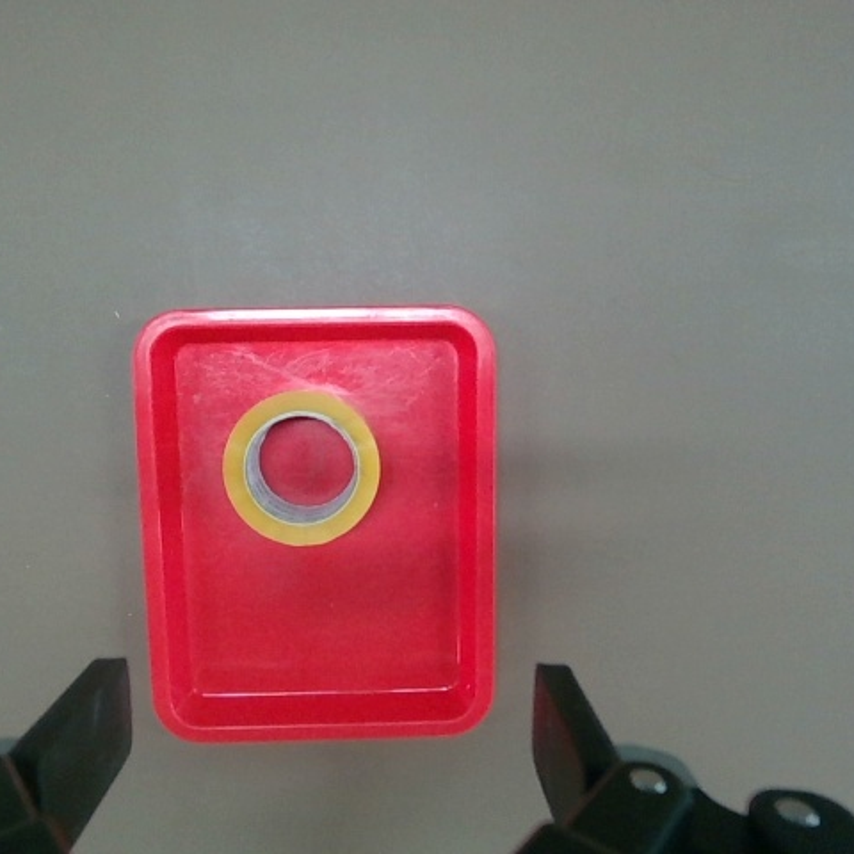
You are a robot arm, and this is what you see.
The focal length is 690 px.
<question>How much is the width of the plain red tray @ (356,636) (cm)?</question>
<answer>26.4</answer>
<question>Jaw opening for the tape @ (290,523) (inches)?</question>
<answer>4.4</answer>
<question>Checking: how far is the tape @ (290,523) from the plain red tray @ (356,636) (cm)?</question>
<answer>12.7</answer>
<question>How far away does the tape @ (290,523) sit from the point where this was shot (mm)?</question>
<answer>493</answer>
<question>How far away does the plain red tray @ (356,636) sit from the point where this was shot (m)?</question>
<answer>0.557</answer>
